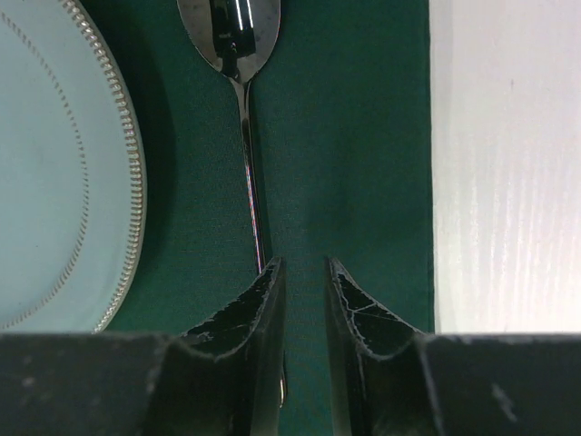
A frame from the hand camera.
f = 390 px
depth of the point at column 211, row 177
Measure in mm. 175 millimetres
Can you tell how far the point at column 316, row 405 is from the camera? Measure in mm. 199 millimetres
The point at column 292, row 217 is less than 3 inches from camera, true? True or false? False
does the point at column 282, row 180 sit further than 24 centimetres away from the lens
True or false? False
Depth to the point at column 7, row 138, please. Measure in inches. 6.8 inches
